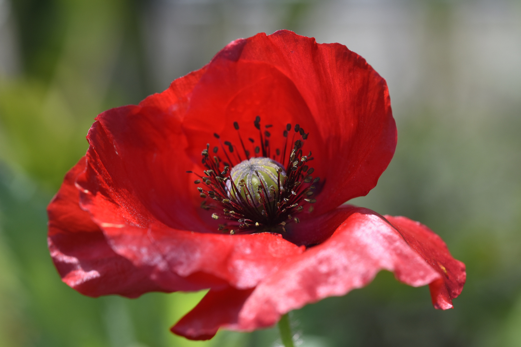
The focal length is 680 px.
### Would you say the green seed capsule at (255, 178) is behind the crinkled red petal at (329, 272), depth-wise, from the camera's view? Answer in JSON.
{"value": true}

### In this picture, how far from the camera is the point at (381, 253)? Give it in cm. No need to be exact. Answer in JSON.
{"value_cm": 10}

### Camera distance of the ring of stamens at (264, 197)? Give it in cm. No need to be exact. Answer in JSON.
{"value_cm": 13}

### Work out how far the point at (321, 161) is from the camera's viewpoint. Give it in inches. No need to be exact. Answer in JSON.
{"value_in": 5}

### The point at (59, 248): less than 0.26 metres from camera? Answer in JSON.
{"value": true}

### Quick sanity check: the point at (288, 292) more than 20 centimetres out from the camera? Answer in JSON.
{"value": false}

